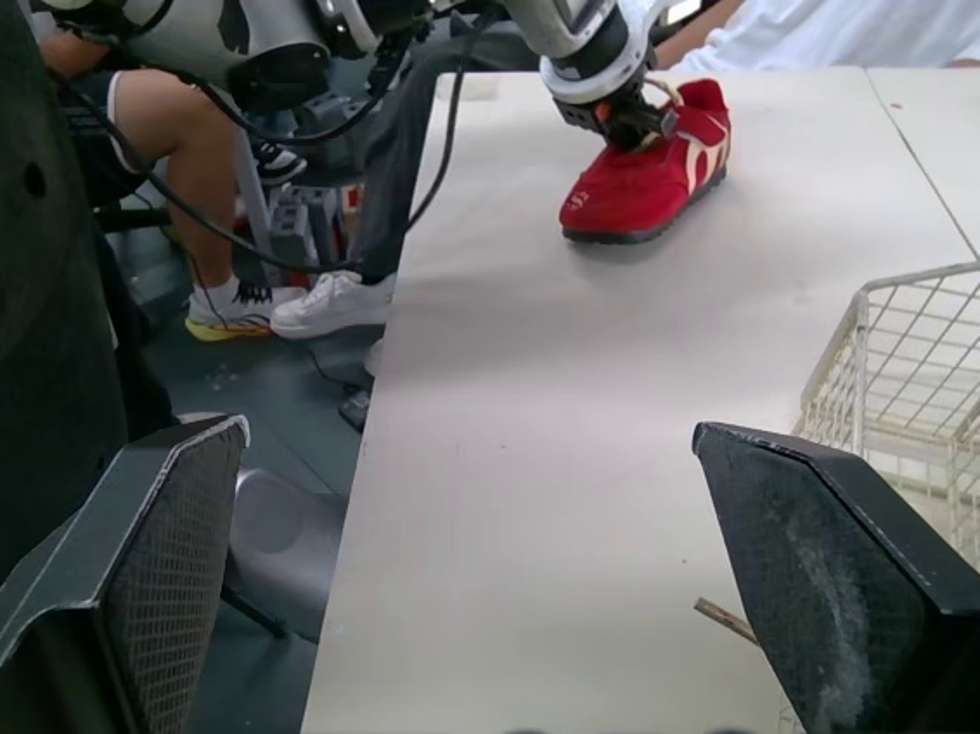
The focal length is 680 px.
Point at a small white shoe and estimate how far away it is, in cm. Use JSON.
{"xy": [319, 315], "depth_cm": 137.7}
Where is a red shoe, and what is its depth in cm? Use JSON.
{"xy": [627, 198], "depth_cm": 44.0}
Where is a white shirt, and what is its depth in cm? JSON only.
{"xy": [769, 33], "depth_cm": 89.2}
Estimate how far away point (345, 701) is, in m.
0.285
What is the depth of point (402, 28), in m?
0.362
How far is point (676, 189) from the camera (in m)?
0.445
